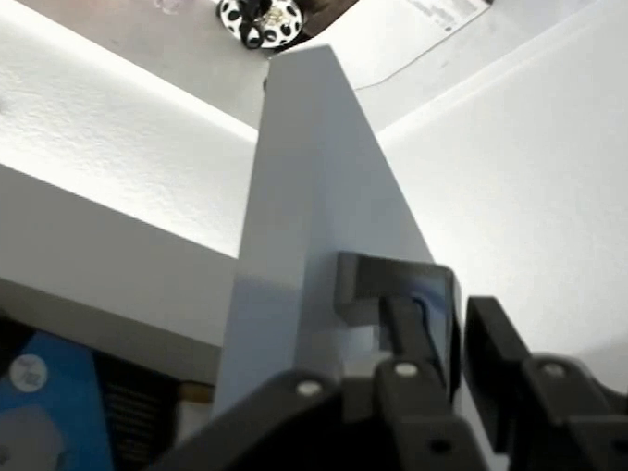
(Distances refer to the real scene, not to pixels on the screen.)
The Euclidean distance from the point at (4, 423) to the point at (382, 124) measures 58.2 centimeters.
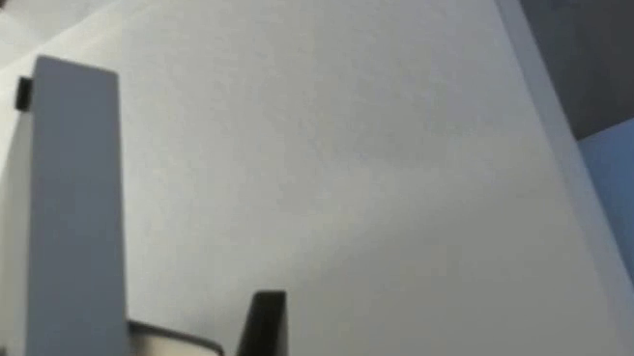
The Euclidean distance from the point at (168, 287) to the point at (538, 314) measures 25.4 centimeters.
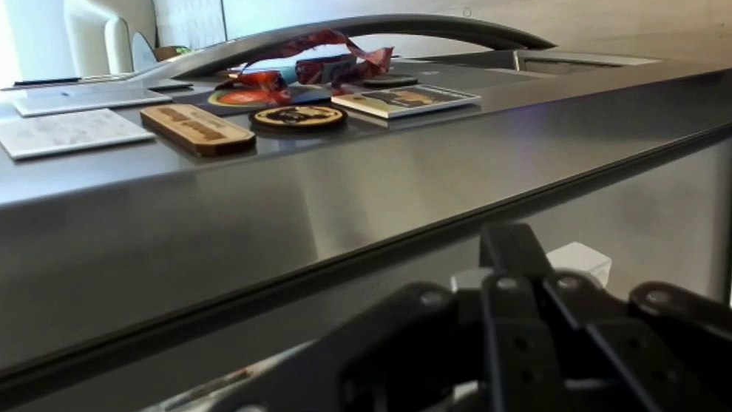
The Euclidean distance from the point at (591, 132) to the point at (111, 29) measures 362.2 centimeters.
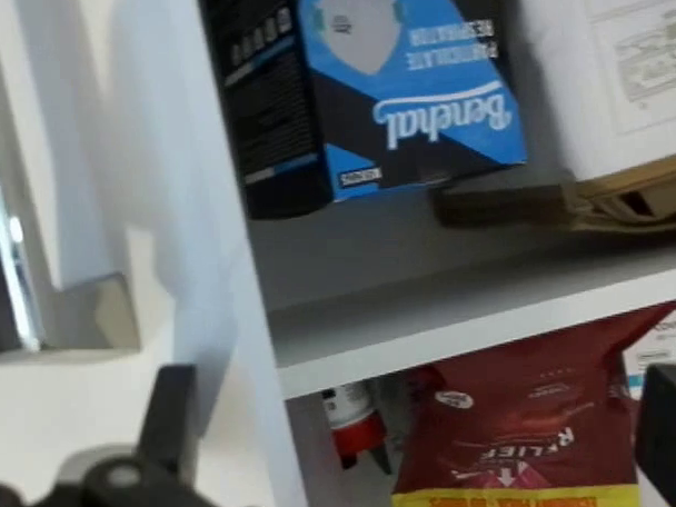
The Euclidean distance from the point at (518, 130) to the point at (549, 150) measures 3.2 centimeters.
